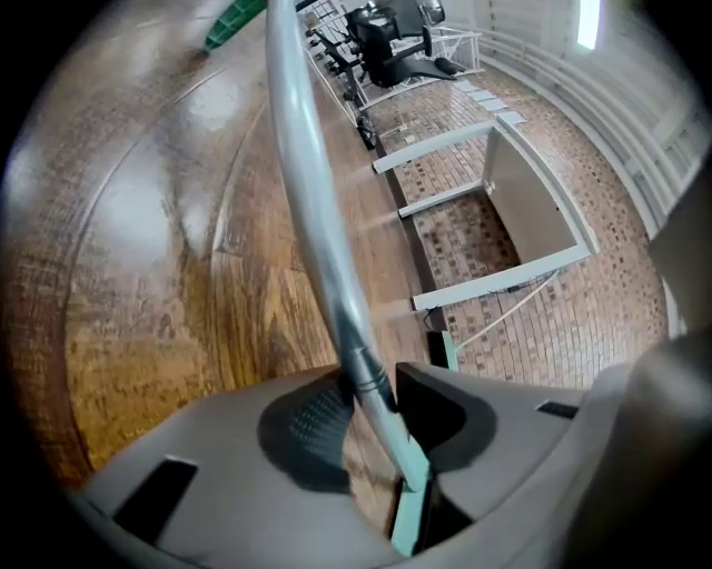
the pole near [313, 221] observed depth: 7cm
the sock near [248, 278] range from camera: no sock visible
the point at [389, 195] depth estimate: 106cm
